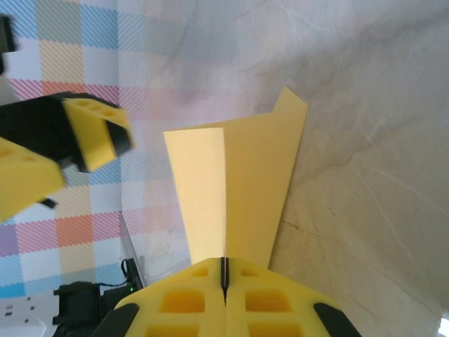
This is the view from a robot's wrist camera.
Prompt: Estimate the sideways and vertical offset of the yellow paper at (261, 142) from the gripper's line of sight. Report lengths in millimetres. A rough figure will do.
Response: right by 16 mm; up by 30 mm

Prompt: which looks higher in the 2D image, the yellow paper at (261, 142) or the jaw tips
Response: the yellow paper at (261, 142)

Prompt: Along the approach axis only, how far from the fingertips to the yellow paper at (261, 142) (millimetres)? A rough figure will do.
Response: 46 mm

